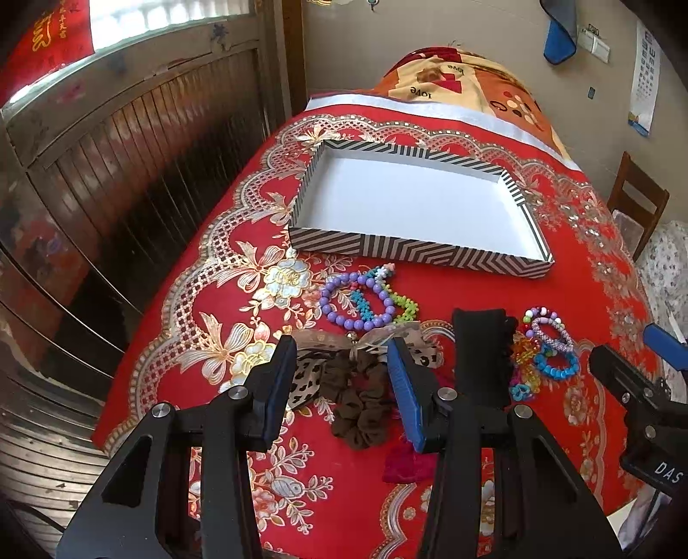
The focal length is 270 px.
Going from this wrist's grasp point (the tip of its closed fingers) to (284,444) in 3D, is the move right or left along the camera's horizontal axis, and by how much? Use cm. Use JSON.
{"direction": "left", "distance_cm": 4.6}

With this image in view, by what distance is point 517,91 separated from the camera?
499 millimetres

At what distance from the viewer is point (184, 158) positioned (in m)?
0.396

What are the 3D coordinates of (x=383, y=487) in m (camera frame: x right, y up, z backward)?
(0.035, -0.166, -0.164)

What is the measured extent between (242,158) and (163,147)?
284 mm

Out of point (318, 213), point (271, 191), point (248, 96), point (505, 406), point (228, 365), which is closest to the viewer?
point (505, 406)

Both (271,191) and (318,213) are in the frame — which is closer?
(318,213)

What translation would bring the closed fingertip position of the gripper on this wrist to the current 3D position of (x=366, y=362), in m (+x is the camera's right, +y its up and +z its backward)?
(0.021, -0.031, -0.077)

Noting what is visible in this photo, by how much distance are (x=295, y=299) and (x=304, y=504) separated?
0.642 feet

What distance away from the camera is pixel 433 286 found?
0.904 feet

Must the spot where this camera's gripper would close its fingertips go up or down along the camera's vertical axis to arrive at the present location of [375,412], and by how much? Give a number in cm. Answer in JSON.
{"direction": "down", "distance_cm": 6.2}

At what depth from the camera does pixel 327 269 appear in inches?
11.29

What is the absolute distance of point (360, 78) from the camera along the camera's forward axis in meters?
0.686

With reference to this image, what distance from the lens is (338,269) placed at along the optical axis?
28.8 centimetres

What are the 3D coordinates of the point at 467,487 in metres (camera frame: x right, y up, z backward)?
(0.029, -0.047, -0.041)

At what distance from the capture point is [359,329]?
0.781ft

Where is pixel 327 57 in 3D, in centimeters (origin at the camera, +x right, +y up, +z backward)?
(-4.2, 73.3, -63.8)

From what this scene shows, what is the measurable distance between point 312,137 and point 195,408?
510mm

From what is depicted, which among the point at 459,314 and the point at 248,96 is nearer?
the point at 459,314

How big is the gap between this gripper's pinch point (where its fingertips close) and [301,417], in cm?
11.0

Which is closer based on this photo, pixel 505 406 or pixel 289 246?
pixel 505 406

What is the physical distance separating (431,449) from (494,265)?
267mm

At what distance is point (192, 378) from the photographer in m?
0.215

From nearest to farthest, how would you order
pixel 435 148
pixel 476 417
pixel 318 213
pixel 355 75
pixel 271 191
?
pixel 476 417, pixel 318 213, pixel 271 191, pixel 435 148, pixel 355 75

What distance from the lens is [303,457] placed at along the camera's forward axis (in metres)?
0.180

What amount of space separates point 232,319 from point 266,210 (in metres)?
0.166

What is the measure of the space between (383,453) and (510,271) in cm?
24.8
